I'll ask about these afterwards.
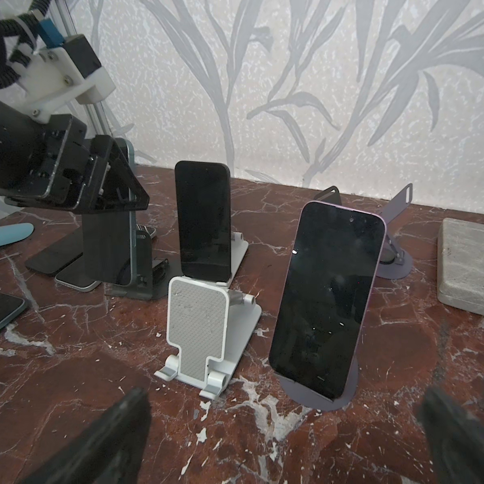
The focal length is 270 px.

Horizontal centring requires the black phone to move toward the left.
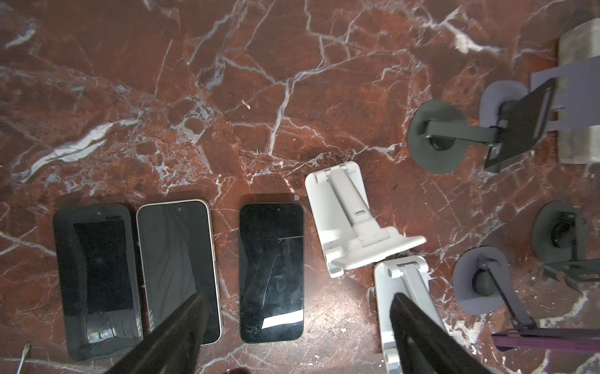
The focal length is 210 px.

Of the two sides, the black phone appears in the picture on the left.
